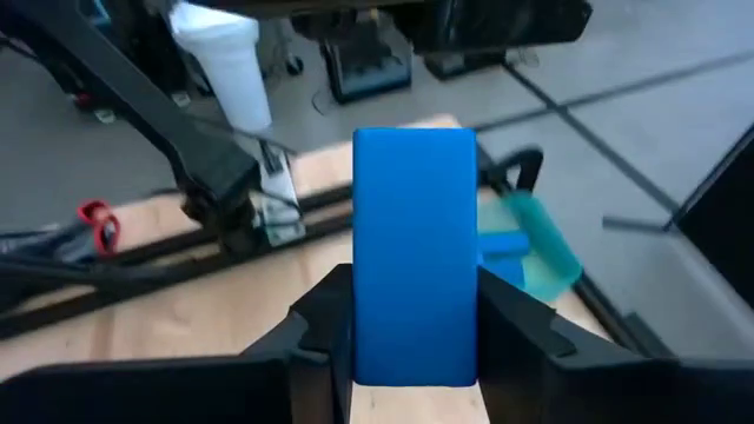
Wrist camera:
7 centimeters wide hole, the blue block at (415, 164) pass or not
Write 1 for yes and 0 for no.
1
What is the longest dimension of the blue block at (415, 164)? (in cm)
6.0
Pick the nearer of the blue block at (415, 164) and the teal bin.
blue block
